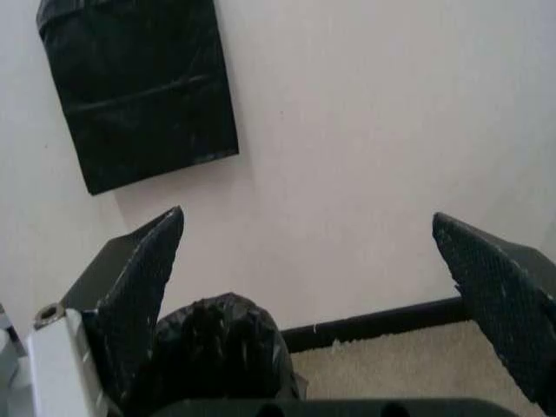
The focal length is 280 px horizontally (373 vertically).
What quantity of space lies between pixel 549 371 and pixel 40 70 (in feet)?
2.41

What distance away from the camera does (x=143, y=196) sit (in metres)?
0.61

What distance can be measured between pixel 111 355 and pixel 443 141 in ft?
1.96

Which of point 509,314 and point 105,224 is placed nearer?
point 509,314

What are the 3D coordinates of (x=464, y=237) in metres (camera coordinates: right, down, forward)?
(0.066, 0.007, 0.096)

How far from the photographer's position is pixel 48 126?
569 millimetres

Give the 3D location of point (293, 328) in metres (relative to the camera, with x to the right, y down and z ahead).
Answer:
(0.048, 0.222, 0.706)

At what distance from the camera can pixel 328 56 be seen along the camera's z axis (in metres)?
0.49

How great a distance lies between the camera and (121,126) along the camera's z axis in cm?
52.3

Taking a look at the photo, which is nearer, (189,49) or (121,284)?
(121,284)

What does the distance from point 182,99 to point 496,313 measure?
514 millimetres

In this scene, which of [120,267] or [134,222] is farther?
[134,222]

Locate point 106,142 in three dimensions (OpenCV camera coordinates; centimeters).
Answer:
(-31.8, -9.8, 53.0)

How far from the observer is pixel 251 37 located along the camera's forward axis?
0.49 metres

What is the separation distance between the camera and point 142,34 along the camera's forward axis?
47.7 cm

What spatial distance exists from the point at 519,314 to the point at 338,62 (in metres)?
0.48

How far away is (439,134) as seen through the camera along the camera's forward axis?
1.720 feet

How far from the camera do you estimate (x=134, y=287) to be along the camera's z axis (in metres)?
0.08

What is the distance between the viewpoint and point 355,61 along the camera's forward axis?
1.621 ft

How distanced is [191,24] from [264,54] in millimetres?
128

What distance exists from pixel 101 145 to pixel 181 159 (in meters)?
0.15
